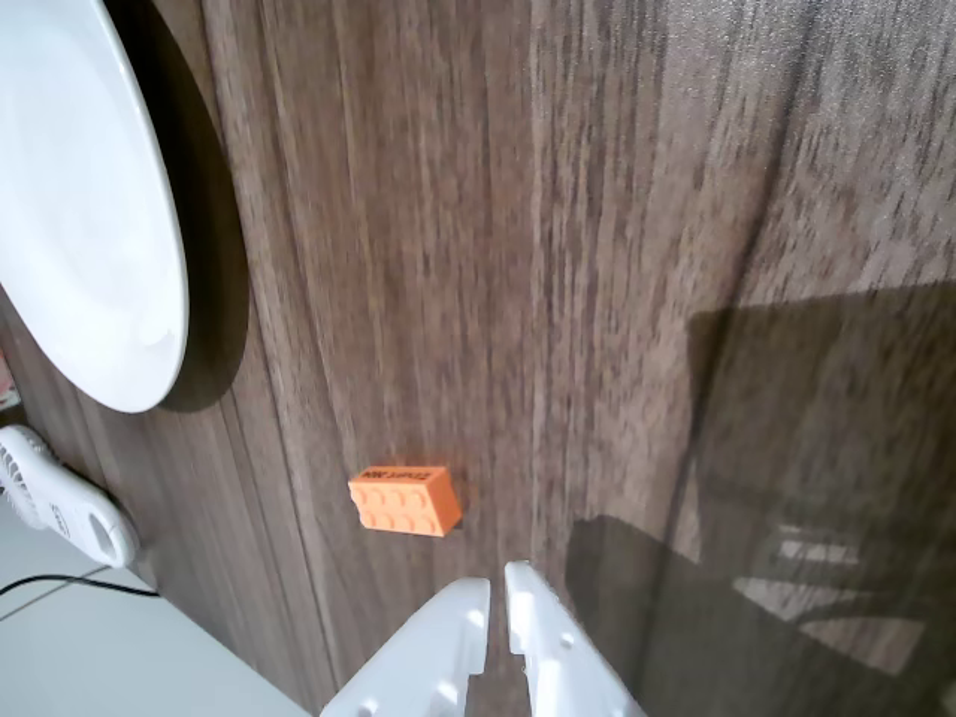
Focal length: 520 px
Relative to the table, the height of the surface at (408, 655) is 6.6 cm.
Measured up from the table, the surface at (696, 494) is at 0.0 cm.
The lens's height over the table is 10.7 cm.
